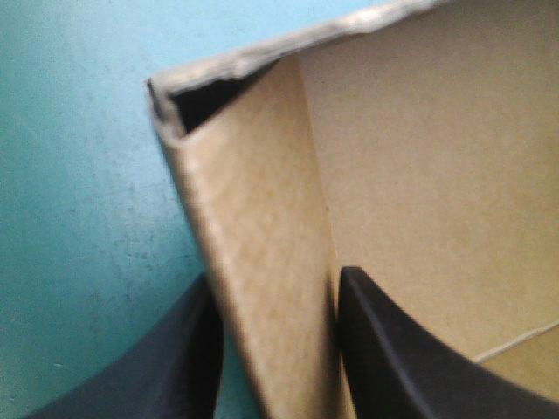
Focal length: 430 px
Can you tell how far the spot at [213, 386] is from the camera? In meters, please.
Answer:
around 0.101 metres
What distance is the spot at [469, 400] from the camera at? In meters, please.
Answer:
around 0.060 metres
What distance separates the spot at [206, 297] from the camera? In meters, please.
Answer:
around 0.100 metres
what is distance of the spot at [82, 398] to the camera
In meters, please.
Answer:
around 0.065 metres
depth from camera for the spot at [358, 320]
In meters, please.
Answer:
around 0.095 metres
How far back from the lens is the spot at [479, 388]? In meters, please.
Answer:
around 0.064 metres
